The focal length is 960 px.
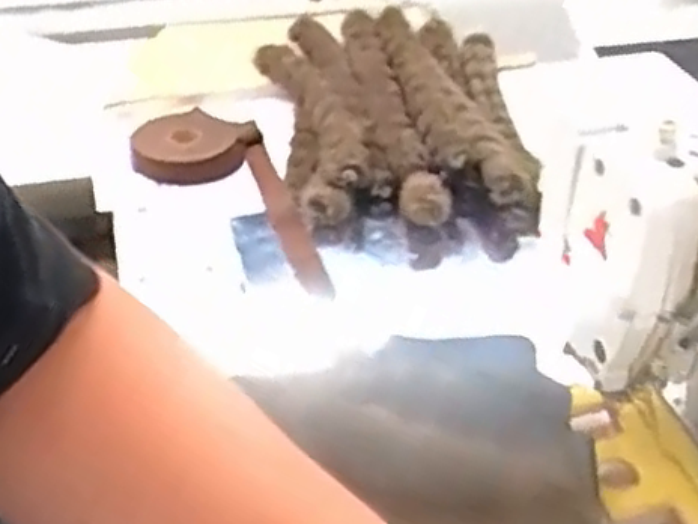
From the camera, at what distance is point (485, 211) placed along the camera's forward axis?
3.376 feet

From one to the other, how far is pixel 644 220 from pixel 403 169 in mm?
452

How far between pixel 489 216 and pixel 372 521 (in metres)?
0.703

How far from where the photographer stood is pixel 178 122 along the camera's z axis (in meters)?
1.179

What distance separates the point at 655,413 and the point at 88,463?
504mm

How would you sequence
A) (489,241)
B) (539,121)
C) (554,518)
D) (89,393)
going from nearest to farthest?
(89,393)
(554,518)
(489,241)
(539,121)

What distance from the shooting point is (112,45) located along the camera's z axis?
1.575m

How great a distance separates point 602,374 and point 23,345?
449mm

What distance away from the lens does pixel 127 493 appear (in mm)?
372

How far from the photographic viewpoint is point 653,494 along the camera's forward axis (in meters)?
0.706

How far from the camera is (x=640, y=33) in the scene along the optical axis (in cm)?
171.4

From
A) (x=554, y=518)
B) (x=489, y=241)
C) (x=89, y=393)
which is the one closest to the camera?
(x=89, y=393)

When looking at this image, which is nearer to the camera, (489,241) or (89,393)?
(89,393)

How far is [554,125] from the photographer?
1.428 metres

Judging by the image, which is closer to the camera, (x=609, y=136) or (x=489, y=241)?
(x=609, y=136)

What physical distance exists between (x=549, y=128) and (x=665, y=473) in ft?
2.634

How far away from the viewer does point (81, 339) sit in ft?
1.365

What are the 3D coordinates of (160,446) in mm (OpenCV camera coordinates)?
(-74, 72, 380)

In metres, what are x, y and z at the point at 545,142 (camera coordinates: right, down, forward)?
(0.298, -0.182, 1.456)

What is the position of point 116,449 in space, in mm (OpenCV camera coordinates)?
(-92, 74, 383)

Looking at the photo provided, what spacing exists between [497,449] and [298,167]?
1.701 feet

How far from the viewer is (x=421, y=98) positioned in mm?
1113
